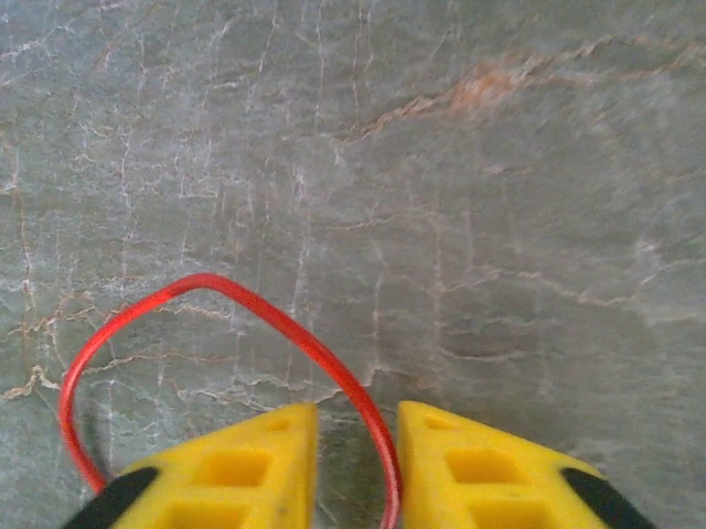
How far away from the viewer does the point at 339,390 sit?
1: 103 mm 2: 295 mm 3: 499 mm 4: 174 mm
1

From where the camera stands, is the point at 373,406 or the point at 226,120 closer?
1: the point at 373,406 2: the point at 226,120
1

Do you think the point at 178,86 or the point at 485,176 is closer to the camera?
1: the point at 178,86 2: the point at 485,176
2

How much is the distance from the point at 178,86 to the point at 579,392?
1: 137 mm 2: 240 mm
1

From this vantage point, how far off is the point at 312,95?
1: 118 mm 2: 206 mm
1

how far away is the point at 579,392 from the camera in this shot
1: 182 mm 2: 89 mm
2

